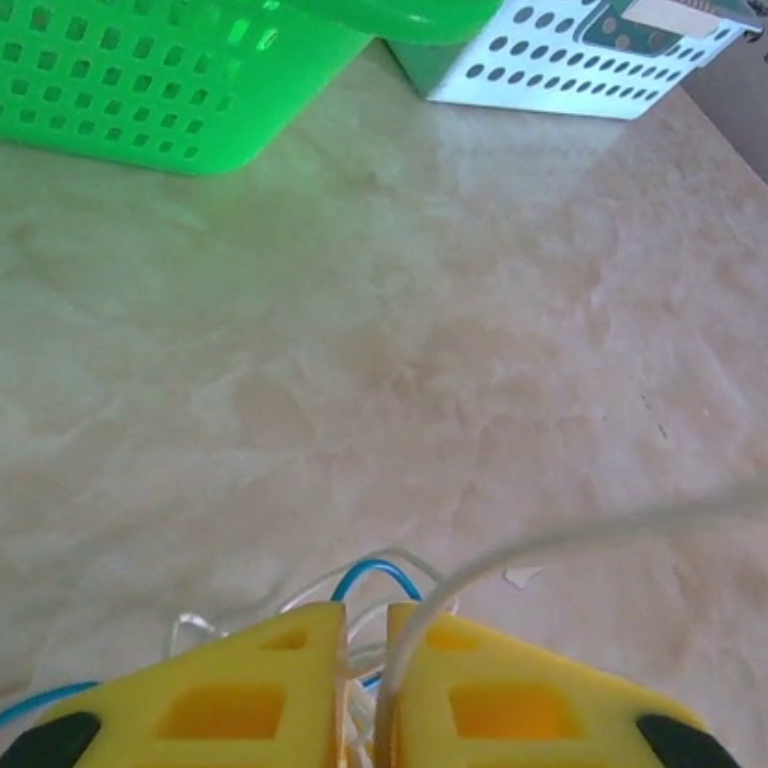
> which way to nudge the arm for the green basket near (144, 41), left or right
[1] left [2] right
1
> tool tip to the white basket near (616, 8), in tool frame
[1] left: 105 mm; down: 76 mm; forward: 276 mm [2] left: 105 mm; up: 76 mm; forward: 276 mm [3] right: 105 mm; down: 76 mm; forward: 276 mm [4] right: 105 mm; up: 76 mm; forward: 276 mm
4
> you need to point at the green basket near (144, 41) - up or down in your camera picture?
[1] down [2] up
2
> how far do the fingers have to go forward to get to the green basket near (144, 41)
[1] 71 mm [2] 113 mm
2
